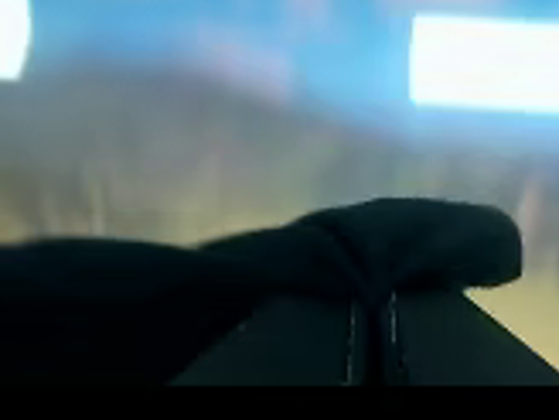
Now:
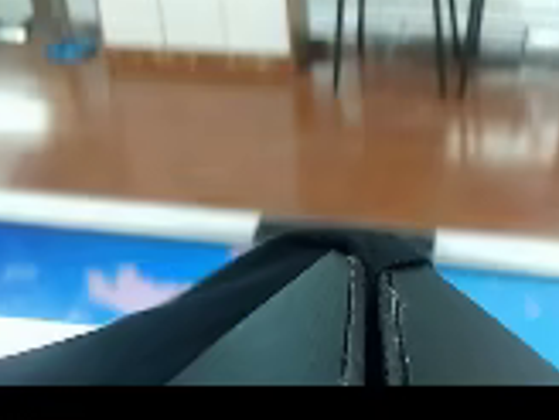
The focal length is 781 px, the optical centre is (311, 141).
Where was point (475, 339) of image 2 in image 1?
on the gripper
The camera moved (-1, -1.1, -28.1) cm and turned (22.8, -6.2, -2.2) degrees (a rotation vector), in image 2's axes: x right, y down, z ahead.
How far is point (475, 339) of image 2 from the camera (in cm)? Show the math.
In image 1: it moves with the camera, so can't triangulate
Depth ≈ 11.6 cm
